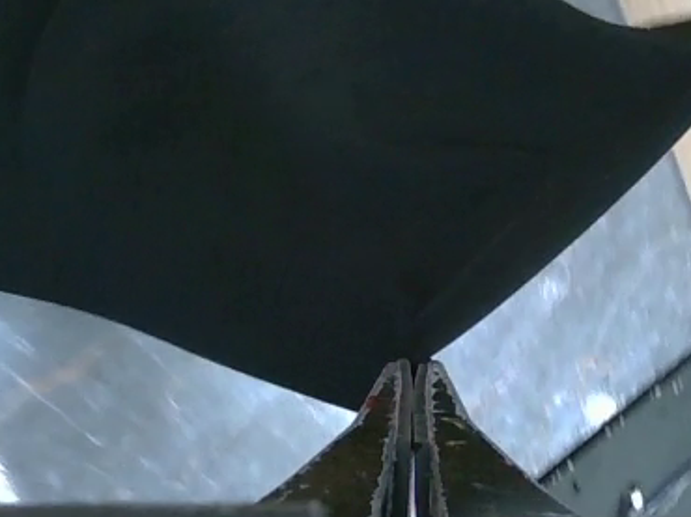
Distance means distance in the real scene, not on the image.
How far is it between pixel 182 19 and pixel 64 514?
0.801ft

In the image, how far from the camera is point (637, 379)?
42.2 centimetres

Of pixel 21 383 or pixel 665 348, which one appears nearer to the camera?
pixel 21 383

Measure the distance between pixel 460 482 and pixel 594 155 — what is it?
10.7 cm

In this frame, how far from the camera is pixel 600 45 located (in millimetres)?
187

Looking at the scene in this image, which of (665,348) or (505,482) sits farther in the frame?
(665,348)

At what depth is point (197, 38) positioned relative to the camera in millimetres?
254

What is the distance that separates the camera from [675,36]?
0.617 feet

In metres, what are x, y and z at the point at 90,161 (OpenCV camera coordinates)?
(-0.088, -0.034, 0.265)

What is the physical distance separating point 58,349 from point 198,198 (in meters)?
0.100

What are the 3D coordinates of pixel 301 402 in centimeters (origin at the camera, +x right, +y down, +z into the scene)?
(-2.0, 6.6, 33.9)

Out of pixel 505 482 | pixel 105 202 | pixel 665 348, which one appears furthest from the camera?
pixel 665 348

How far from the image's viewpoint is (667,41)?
185 millimetres

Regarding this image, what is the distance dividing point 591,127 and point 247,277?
0.110 metres

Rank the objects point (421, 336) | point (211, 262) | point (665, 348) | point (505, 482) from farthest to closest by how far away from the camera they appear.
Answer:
1. point (665, 348)
2. point (211, 262)
3. point (421, 336)
4. point (505, 482)

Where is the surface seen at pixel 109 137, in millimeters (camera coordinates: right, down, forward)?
(-81, -42, 262)

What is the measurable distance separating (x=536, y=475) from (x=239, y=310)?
242 mm

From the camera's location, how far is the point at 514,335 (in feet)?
1.260

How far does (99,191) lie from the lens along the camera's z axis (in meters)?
0.264

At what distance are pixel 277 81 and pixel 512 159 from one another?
0.090 meters

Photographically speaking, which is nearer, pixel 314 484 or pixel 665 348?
pixel 314 484

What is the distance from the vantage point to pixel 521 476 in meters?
0.082

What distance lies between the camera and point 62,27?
0.884 ft
